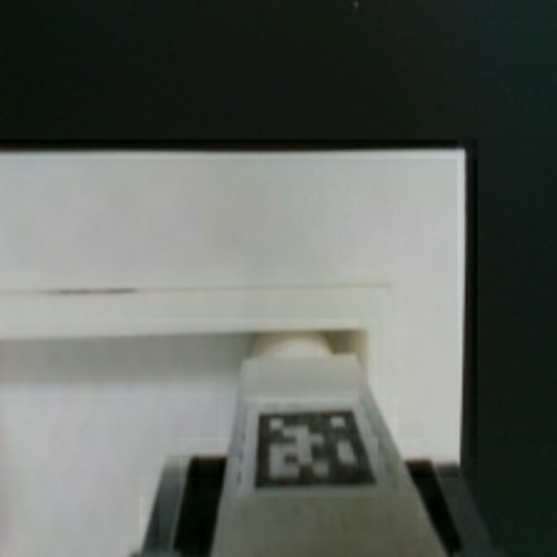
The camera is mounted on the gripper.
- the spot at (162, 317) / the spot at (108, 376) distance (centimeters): 3.9
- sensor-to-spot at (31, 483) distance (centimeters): 13.3
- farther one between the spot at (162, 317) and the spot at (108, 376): spot at (108, 376)
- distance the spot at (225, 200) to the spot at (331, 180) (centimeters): 2.8
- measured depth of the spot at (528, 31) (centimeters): 13.2
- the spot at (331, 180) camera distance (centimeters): 10.4
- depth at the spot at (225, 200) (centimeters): 10.3
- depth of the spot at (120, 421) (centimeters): 13.2
